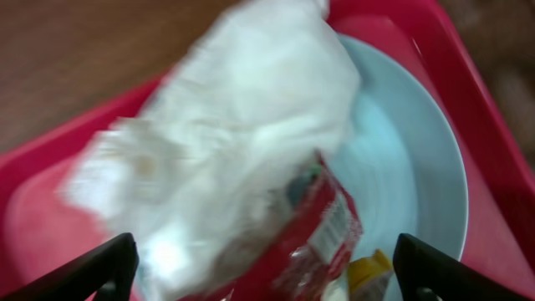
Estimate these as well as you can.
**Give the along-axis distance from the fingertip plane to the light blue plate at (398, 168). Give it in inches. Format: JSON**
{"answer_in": 2.7}

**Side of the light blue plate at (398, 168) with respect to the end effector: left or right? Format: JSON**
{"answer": "right"}

